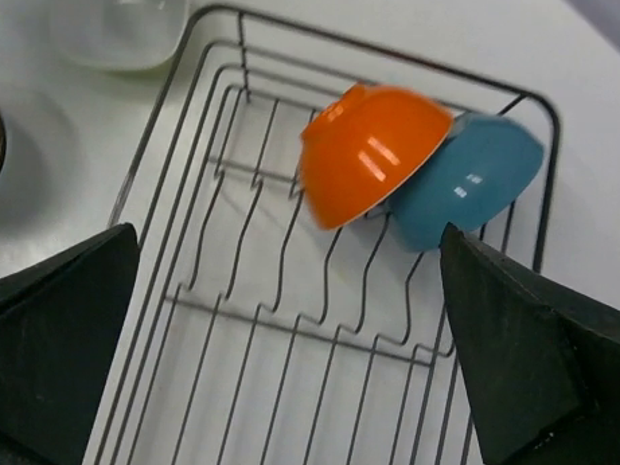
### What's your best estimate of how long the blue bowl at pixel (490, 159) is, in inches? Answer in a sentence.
At full length, the blue bowl at pixel (490, 159) measures close to 4.1 in.

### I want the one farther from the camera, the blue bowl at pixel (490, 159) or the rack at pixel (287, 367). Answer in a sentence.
Of the blue bowl at pixel (490, 159) and the rack at pixel (287, 367), the more distant from the viewpoint is the rack.

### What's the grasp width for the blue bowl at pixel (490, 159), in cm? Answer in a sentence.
Side to side, the width of the blue bowl at pixel (490, 159) is about 4.9 cm.

